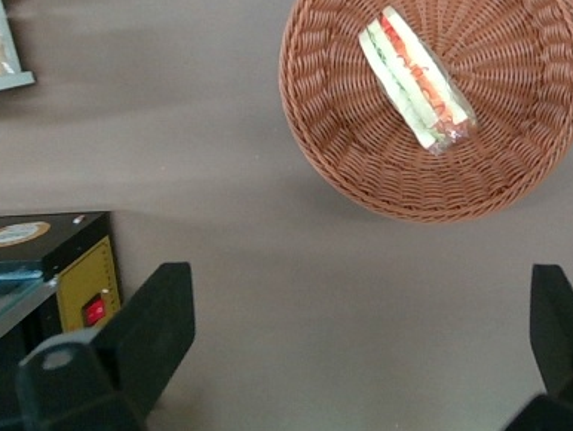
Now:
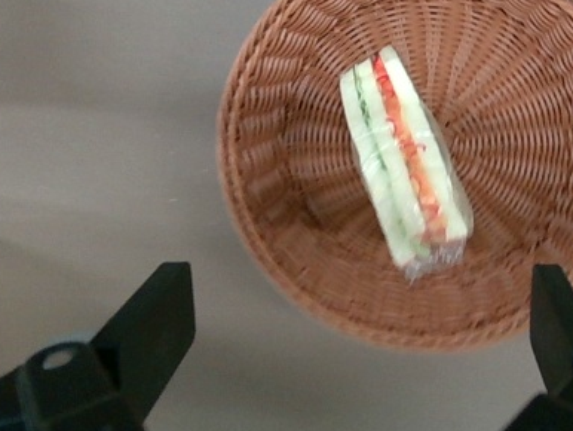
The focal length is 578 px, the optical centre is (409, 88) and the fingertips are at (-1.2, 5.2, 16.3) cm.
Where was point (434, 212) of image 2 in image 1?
[442, 108]
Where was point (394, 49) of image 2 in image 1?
[392, 7]
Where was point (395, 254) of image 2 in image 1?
[421, 141]
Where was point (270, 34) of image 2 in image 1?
[303, 16]
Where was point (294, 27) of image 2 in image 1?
[318, 7]
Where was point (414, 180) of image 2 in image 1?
[425, 91]
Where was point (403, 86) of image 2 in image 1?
[404, 31]
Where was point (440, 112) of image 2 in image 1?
[436, 45]
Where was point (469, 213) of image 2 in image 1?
[470, 108]
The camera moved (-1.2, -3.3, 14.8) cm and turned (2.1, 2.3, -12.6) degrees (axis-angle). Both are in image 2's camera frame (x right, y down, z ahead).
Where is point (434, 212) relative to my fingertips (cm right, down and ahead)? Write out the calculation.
In image 1: (442, 108)
Lens distortion: small
Without the rotation = (442, 108) rotated by (-2.1, -2.3, 12.6) degrees = (412, 133)
Parallax in y = 133 - 212 = -79 px
Pixels from centre = 133 - 88 = 45 px
Depth = (focal length * move down - pixels from centre * move ahead) / parallax = (578 * (-3.3) - 45 * 14.8) / (-79) = (-1907.4 - 666) / (-79) = -2573.4 / (-79) = 32.6 cm
Right of the camera = (x - centre x) * depth / focal length = (434 - 409) * 32.6 / 578 = 1.4 cm
Down from the camera = (y - centre y) * depth / focal length = (212 - 88) * 32.6 / 578 = 7.0 cm
From the fingertips = (right, down, depth) - fingertips = (1.4, 7.0, 32.6) - (-1.2, 5.2, 16.3) = (2.6, 1.8, 16.3) cm
Would the fingertips close on that exact spot? no
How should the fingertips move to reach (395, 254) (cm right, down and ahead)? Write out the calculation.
In image 1: (421, 141)
Lens distortion: small
Without the rotation = (421, 141) rotated by (-2.1, -2.3, 12.6) degrees = (384, 161)
Parallax in y = 161 - 254 = -93 px
Pixels from centre = 161 - 88 = 73 px
Depth = (focal length * move down - pixels from centre * move ahead) / parallax = (578 * (-3.3) - 73 * 14.8) / (-93) = (-1907.4 - 1080.4) / (-93) = -2987.8 / (-93) = 32.1 cm
Right of the camera = (x - centre x) * depth / focal length = (395 - 409) * 32.1 / 578 = -0.8 cm
Down from the camera = (y - centre y) * depth / focal length = (254 - 88) * 32.1 / 578 = 9.2 cm
From the fingertips = (right, down, depth) - fingertips = (-0.8, 9.2, 32.1) - (-1.2, 5.2, 16.3) = (0.4, 4.0, 15.8) cm
Would the fingertips close on that exact spot? no
